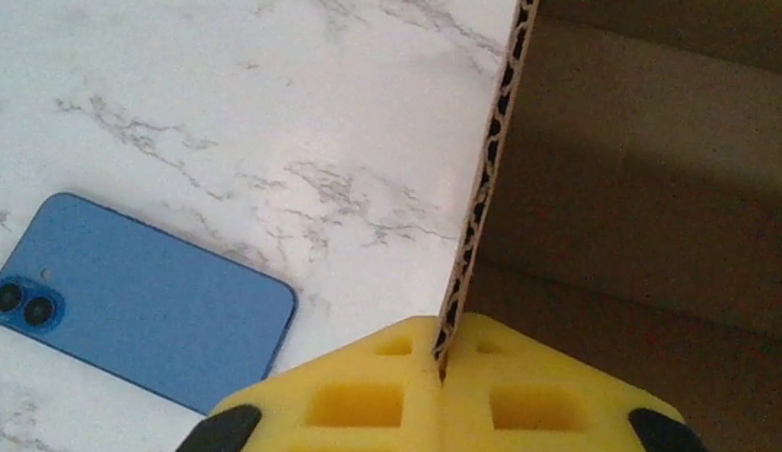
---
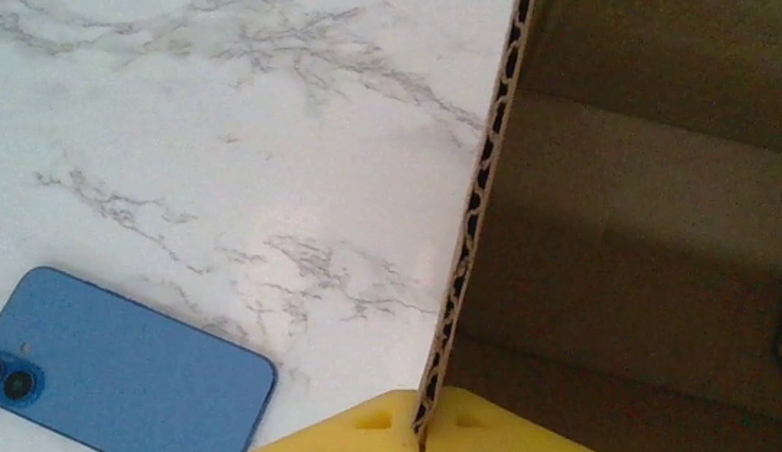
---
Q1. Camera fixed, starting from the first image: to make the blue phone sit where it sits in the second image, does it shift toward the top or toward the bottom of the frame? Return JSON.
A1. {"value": "toward the bottom"}

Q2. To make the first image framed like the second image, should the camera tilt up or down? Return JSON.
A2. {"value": "up"}

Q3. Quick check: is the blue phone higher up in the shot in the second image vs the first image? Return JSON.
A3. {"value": "no"}

